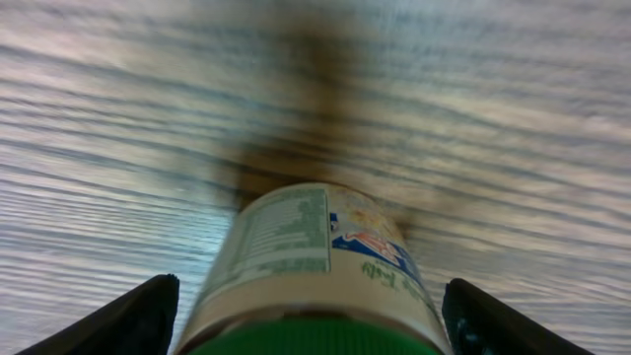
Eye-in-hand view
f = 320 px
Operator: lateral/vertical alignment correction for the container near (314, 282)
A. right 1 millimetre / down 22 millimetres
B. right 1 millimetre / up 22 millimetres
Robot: B.
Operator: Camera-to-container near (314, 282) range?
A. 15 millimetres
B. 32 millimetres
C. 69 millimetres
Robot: C.
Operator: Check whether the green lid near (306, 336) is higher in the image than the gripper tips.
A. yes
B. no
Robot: B.
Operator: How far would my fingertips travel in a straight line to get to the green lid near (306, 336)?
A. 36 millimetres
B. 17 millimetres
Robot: A.
